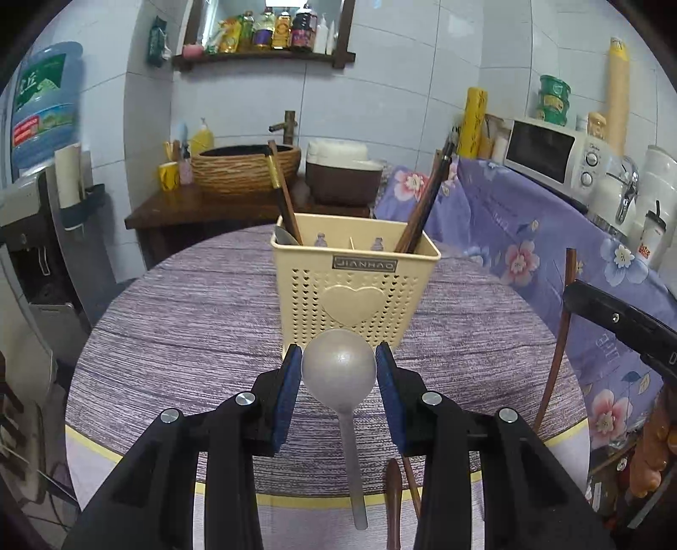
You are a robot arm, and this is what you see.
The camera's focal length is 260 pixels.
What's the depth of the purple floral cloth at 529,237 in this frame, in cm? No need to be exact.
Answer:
65 centimetres
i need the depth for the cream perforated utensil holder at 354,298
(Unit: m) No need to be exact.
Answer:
0.23 metres
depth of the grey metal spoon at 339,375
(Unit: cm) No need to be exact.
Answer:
11 centimetres
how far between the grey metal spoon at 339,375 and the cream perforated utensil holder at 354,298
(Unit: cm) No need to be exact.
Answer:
12 centimetres
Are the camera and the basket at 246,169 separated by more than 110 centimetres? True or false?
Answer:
false
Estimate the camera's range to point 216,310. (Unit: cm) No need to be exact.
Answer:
34 centimetres
